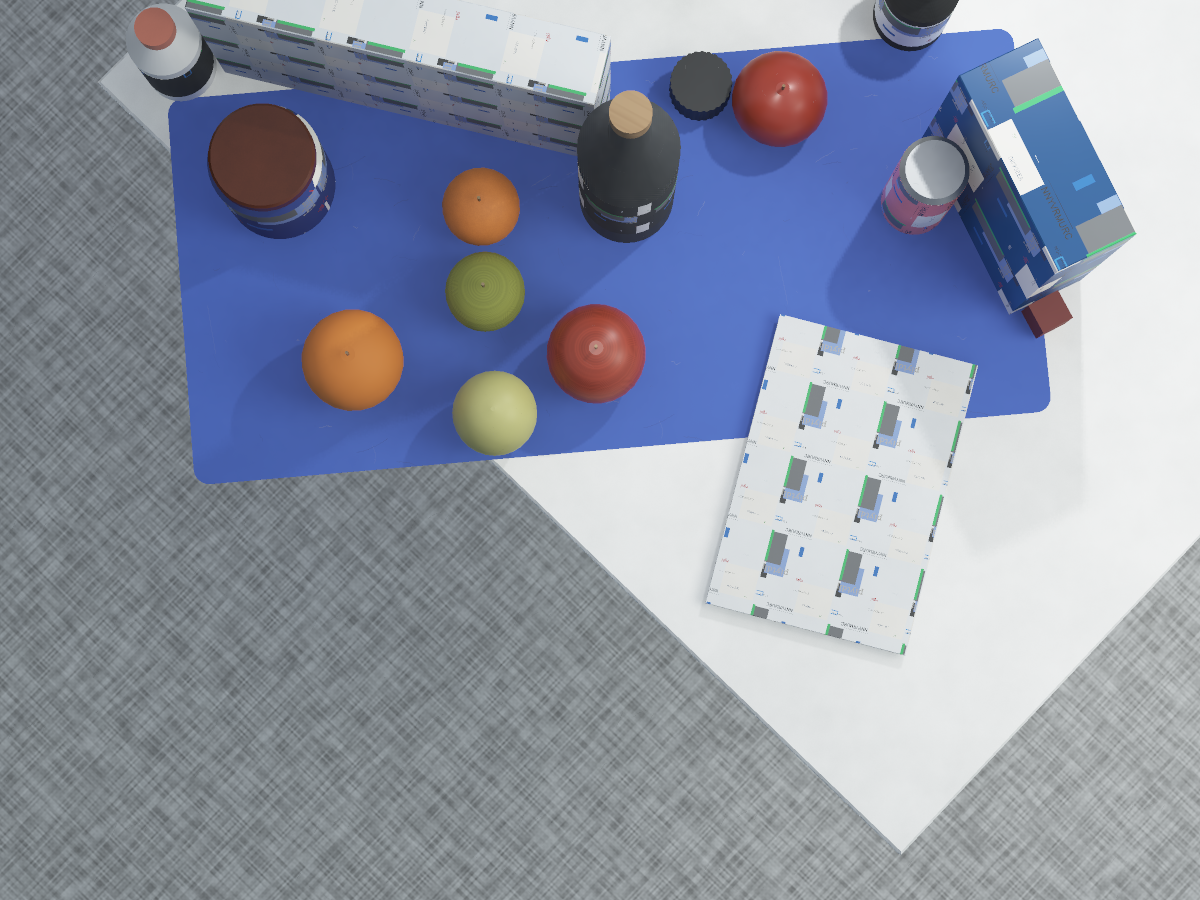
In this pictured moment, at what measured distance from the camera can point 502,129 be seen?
1964mm

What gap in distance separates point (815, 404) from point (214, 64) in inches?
21.86

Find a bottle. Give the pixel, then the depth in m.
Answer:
(627,167), 1.772 m

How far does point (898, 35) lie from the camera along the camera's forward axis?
1969 mm

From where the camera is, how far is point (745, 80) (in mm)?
1945

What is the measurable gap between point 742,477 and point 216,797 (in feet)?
2.90

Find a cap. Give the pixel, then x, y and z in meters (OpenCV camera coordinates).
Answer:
(700, 85), at (0.080, -0.290, 1.971)

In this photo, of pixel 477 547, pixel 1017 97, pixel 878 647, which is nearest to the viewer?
pixel 1017 97

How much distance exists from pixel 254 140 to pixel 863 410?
0.52 m

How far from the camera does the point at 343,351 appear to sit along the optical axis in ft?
6.27

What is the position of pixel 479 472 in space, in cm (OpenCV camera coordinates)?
(-12.8, 2.4, 262.8)

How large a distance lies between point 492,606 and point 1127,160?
0.91m

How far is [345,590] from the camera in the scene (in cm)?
261.7

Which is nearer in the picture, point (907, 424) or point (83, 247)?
point (907, 424)

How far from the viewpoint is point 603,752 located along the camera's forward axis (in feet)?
8.53

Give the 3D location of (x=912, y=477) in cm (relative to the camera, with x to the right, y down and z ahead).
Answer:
(24.8, 2.2, 196.4)

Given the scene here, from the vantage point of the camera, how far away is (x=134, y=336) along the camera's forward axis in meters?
2.64

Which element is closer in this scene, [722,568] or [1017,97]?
[1017,97]

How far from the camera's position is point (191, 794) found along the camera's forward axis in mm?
2597
